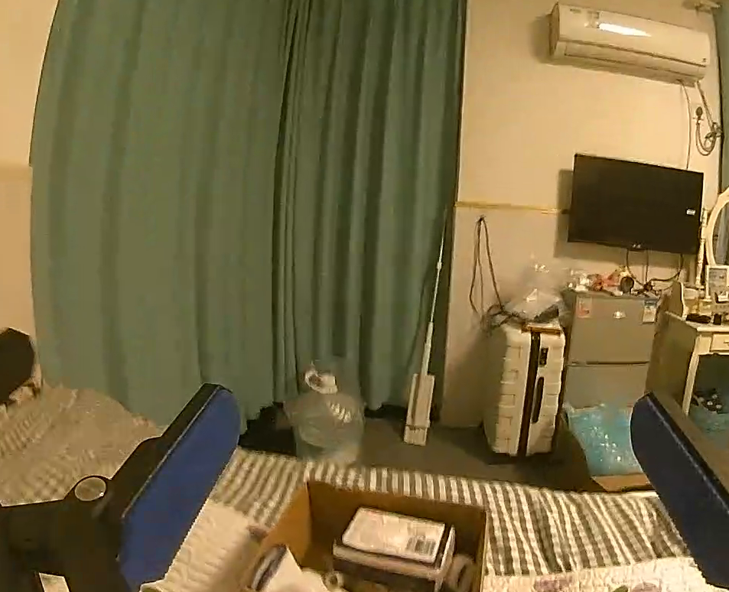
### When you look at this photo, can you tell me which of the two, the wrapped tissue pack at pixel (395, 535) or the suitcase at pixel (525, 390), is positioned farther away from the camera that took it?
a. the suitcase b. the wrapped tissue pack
a.

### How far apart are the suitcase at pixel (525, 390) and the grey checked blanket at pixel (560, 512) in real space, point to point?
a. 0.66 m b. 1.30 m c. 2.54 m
b.

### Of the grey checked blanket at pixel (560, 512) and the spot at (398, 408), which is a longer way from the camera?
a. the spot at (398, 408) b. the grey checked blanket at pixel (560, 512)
a.

